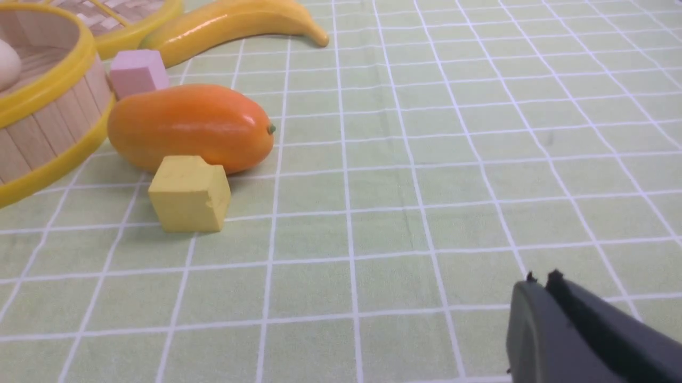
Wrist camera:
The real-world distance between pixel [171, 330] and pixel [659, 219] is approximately 30.4 centimeters.
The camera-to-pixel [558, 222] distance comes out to 31.2 centimeters.
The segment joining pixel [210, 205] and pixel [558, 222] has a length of 22.2 centimeters.
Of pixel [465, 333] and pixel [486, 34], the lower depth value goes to pixel [465, 333].
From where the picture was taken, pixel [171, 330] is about 26.6 centimeters away.
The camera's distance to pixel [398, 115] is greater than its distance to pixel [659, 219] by 9.5 centimeters.
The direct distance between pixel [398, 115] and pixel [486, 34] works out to 17.1 centimeters.
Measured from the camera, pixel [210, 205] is 30.0 centimeters away.
